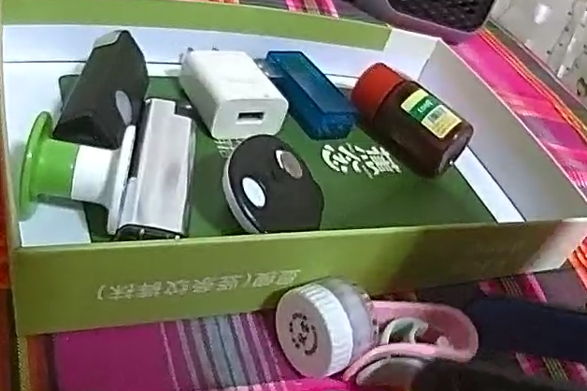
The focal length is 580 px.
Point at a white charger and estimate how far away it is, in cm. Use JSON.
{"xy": [236, 94], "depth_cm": 21.9}
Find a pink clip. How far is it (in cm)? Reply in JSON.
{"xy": [418, 340], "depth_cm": 17.5}
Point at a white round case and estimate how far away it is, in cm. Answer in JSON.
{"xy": [322, 327], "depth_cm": 15.6}
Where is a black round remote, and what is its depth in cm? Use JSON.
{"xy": [273, 185], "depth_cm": 19.0}
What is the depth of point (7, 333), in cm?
15.2
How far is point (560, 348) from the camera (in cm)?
15.8
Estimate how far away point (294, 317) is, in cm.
16.5
